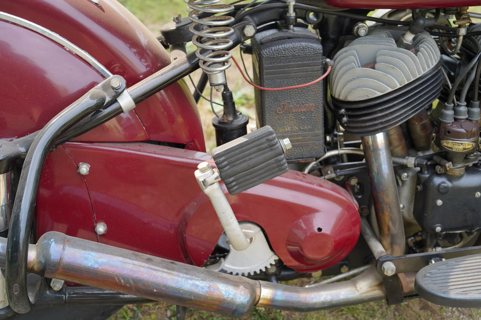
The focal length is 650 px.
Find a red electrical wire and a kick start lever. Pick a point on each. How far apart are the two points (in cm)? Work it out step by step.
Red electrical wire: pixel (284, 87), depth ≈ 111.8 cm
Kick start lever: pixel (241, 174), depth ≈ 101.4 cm
Difference in the image plane ≈ 16.4 cm
Depth difference = 111.8 − 101.4 = 10.4 cm
Total distance = √(difference in the image plane² + depth difference²) = √(16.4² + 10.4²) = 19.4 cm
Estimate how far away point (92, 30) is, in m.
1.060
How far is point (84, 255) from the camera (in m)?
1.009
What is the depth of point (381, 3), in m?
1.096
